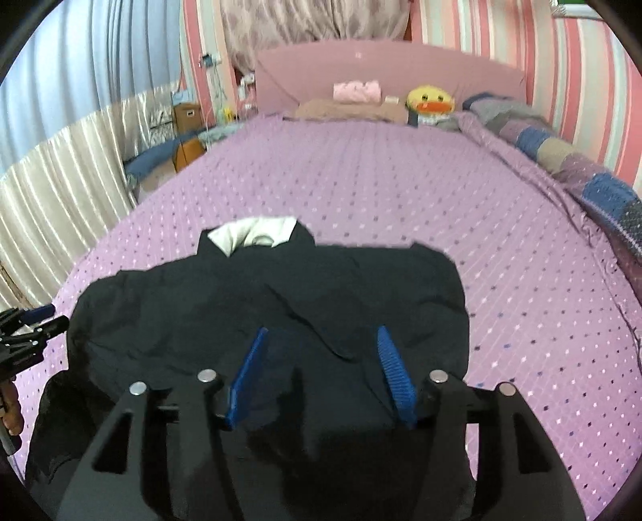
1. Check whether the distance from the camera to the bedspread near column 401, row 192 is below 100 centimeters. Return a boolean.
true
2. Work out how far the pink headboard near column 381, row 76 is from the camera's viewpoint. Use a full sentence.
The estimated depth of the pink headboard near column 381, row 76 from the camera is 119.9 centimeters.
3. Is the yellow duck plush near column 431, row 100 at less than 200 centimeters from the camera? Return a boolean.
true
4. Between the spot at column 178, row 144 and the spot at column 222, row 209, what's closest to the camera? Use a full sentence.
Looking at the spot at column 178, row 144 and the spot at column 222, row 209, the camera sits closer to the spot at column 222, row 209.
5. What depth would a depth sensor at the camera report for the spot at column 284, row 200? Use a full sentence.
Measured from the camera, the spot at column 284, row 200 is 55.9 centimeters away.
